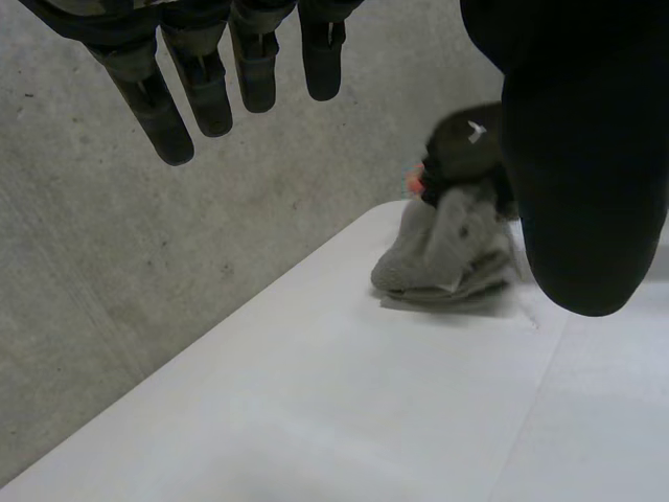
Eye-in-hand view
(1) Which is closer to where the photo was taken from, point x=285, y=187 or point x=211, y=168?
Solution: Point x=211, y=168
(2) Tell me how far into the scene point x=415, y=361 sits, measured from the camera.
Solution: 0.41 metres
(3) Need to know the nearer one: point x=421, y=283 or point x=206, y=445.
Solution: Point x=206, y=445
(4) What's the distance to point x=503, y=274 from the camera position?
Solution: 0.46 metres
